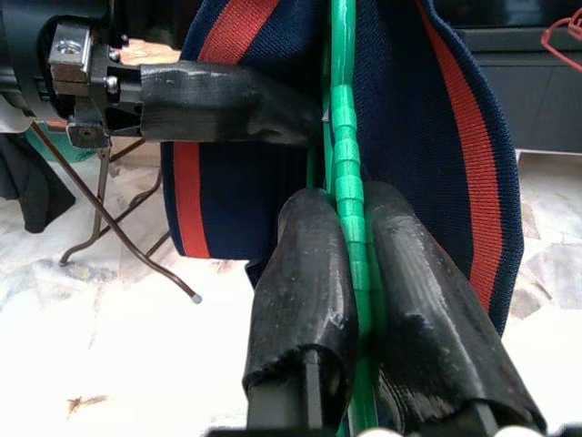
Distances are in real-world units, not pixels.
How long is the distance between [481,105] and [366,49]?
0.137ft

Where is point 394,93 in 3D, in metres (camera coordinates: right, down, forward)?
(0.033, -0.039, 0.119)

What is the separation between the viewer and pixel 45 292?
44.29 inches

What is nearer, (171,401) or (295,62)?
(295,62)

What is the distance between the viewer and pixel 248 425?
5.8 centimetres

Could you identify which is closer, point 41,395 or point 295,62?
point 295,62

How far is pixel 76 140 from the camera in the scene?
0.423 feet

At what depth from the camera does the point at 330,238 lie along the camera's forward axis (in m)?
0.06

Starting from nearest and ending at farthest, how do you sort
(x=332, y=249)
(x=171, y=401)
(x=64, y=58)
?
(x=332, y=249), (x=64, y=58), (x=171, y=401)

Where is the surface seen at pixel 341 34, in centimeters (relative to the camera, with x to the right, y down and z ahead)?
(1.3, -4.8, 9.7)

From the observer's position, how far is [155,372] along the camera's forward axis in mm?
910

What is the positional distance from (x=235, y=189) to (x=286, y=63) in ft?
0.21

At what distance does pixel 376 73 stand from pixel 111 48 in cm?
8.7

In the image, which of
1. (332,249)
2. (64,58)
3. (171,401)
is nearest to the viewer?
(332,249)

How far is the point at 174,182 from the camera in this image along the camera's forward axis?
0.16m

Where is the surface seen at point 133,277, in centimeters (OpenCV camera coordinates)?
(-51.2, 20.0, 116.4)

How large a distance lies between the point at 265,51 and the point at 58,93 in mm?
69

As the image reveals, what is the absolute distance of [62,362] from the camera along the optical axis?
937mm

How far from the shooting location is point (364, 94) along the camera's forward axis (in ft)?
0.41

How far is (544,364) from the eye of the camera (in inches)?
34.26

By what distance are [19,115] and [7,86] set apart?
0.62 inches

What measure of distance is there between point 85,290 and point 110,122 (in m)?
1.19
